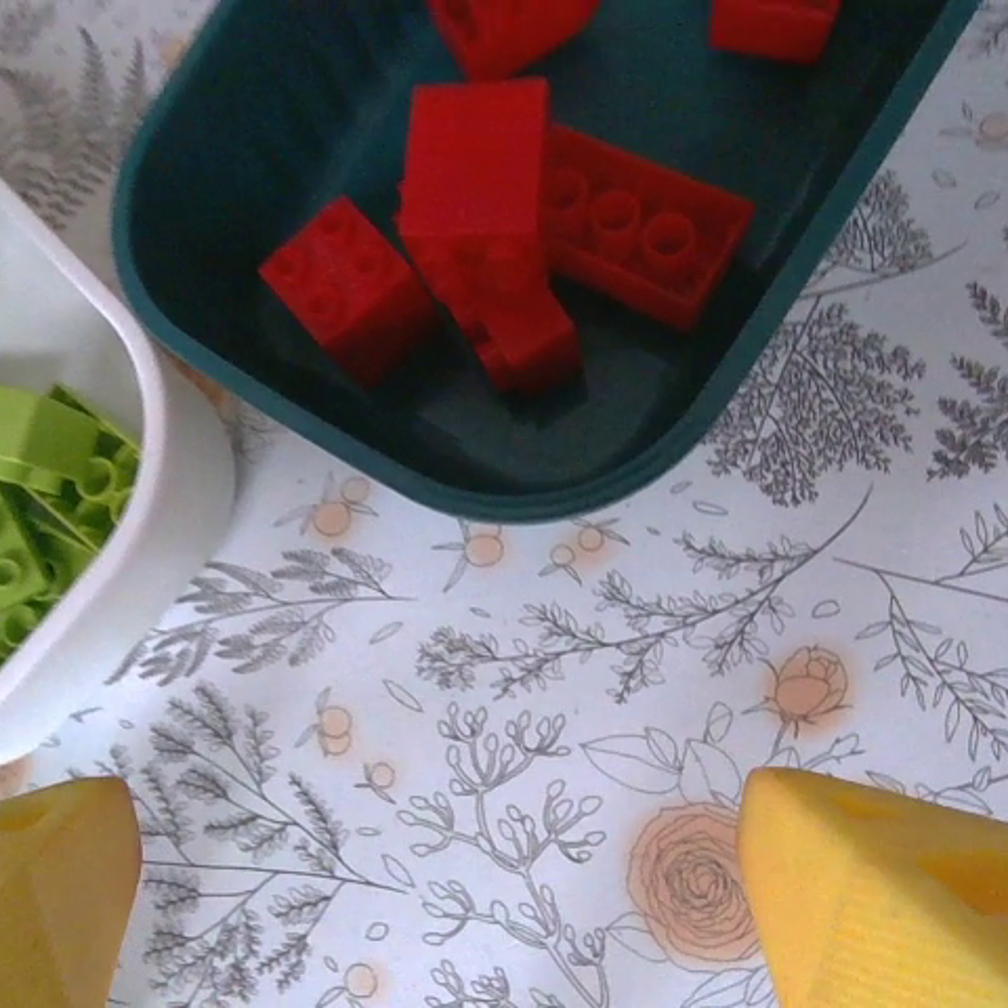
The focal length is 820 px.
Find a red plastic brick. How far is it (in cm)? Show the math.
Location: (643, 232)
Edge pixels: (603, 292), (654, 163)
Size in the image = sqrt((654 - 603)**2 + (292 - 163)**2) = 139 px
Physical size ~ 3.5 cm
Depth = focal length * physical size / size in the image = 820 * 3.5 / 139 = 20.6 cm
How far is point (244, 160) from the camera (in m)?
0.237
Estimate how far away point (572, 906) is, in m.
0.214
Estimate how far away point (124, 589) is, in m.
0.203
